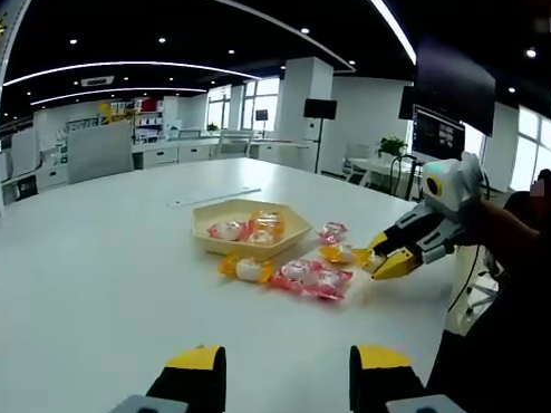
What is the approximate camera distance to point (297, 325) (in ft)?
0.721

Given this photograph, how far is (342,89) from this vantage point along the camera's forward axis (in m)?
4.828

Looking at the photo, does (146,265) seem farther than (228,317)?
Yes

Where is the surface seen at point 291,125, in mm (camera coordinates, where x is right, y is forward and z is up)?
(307, 4512, 1624)

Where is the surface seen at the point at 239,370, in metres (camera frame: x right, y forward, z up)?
(-0.033, 0.162, -0.137)

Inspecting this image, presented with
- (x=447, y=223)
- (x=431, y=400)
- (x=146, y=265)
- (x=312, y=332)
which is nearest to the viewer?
(x=431, y=400)

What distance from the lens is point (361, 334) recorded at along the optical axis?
0.208 meters

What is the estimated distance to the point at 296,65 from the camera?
420.8 cm

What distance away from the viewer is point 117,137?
1201mm

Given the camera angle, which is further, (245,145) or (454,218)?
(245,145)

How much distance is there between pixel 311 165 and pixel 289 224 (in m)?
4.067

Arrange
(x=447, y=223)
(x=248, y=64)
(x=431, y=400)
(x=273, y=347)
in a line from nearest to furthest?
1. (x=431, y=400)
2. (x=273, y=347)
3. (x=447, y=223)
4. (x=248, y=64)

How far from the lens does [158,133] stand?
19.677 ft

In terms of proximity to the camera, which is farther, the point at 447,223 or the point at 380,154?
the point at 380,154

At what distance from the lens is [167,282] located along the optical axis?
265 millimetres

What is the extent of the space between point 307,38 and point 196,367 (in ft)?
14.008

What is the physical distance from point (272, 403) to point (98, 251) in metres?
0.352

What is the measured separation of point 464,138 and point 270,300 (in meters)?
1.221

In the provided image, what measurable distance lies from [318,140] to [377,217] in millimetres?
3774

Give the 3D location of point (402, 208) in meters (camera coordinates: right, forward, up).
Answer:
(0.421, 0.705, 0.003)

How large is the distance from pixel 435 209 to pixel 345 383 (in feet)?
0.816

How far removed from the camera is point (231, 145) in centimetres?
285.5

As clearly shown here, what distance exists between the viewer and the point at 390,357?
7.8 centimetres
